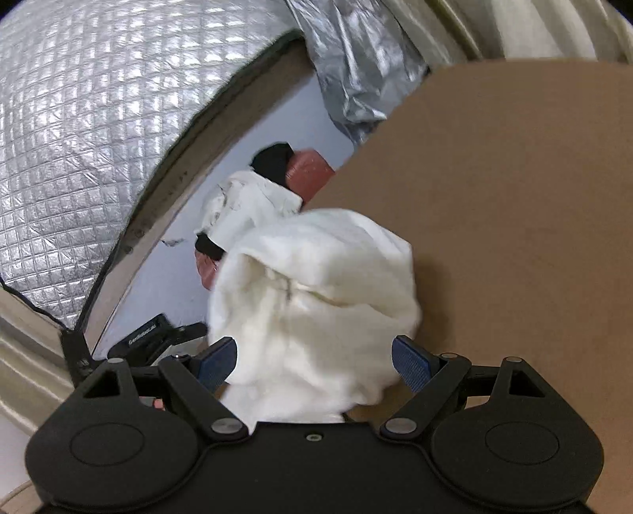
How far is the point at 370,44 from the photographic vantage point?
73.1cm

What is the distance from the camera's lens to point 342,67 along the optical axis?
77.1cm

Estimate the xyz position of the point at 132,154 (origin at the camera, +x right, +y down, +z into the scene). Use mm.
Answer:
(-479, -346, 662)

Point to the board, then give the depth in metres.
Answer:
[514,218], 0.272 metres

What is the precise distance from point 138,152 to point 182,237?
369 mm

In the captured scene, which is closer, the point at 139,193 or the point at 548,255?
the point at 548,255

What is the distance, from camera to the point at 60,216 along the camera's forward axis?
26.07 inches

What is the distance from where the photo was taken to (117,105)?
0.58 meters

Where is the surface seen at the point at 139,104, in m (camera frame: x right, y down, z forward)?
(-0.450, -0.470, 0.604)

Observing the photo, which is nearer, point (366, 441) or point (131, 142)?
point (366, 441)

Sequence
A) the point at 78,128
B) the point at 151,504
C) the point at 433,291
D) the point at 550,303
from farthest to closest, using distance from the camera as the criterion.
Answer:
the point at 78,128, the point at 433,291, the point at 550,303, the point at 151,504

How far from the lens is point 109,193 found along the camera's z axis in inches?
27.24

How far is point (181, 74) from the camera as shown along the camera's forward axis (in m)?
0.60

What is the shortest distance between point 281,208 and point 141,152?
43.3 centimetres

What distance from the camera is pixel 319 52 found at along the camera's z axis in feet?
2.41

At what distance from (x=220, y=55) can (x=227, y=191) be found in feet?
1.26

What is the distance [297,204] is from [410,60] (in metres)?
0.69

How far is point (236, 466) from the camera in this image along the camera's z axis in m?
0.05
